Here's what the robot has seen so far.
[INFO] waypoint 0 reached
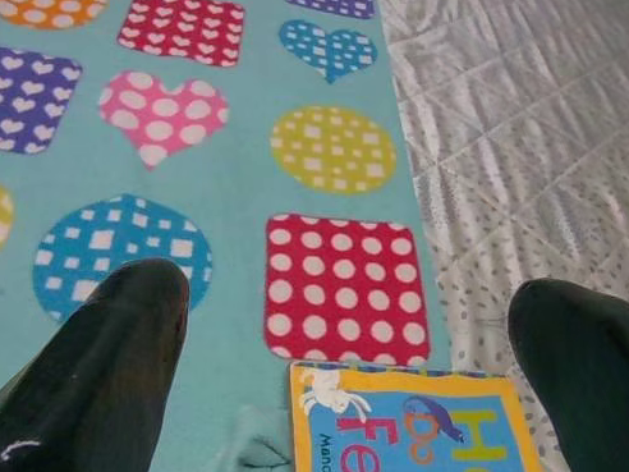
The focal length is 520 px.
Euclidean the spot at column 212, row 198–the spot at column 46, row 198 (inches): 5.4
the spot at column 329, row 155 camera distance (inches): 21.6
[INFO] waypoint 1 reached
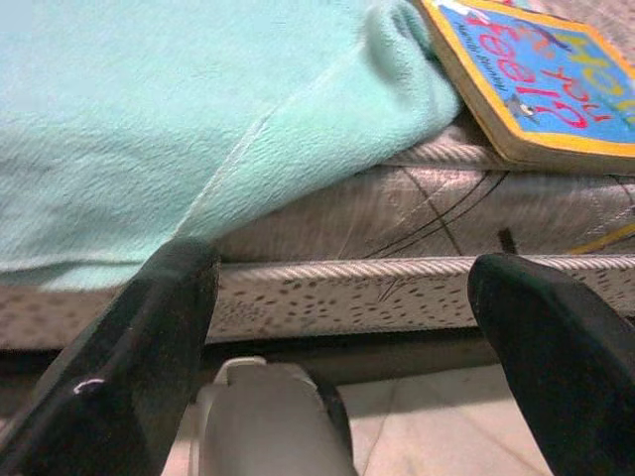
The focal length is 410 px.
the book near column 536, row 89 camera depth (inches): 8.8
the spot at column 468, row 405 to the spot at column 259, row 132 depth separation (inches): 17.8
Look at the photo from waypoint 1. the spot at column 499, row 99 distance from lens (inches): 8.2
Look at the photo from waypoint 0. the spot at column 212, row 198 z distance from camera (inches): 18.8
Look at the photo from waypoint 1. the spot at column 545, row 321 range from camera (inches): 2.8
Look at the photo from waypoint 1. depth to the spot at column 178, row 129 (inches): 5.9
